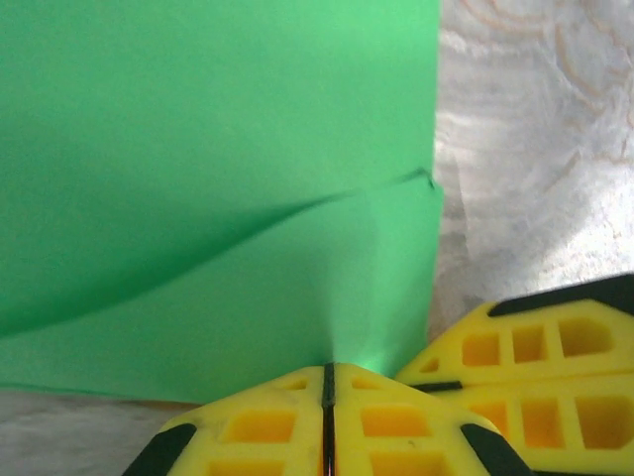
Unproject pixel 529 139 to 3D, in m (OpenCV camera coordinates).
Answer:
(0.062, -0.030, 0.115)

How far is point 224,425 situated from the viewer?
0.06 m

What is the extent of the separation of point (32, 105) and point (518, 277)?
0.480 feet

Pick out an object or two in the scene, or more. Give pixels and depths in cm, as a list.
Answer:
- paper (219,149): 5.9 cm

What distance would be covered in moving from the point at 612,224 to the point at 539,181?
91 mm

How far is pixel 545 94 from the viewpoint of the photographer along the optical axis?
0.11 metres

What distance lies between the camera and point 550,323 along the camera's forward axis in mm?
97

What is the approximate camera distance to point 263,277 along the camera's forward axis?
0.230ft

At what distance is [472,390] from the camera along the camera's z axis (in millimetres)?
95

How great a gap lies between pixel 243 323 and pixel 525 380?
0.07 m

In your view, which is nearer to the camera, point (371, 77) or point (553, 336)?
point (371, 77)

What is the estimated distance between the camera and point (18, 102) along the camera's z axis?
0.145ft

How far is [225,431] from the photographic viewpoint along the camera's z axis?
0.199ft

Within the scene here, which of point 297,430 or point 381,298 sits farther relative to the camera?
point 381,298

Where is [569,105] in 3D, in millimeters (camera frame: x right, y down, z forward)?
(79, -42, 123)

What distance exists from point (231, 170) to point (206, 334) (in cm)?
2.8

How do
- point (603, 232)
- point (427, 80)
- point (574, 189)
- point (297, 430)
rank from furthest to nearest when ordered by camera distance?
point (603, 232), point (574, 189), point (427, 80), point (297, 430)

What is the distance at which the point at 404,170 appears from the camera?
8.5cm
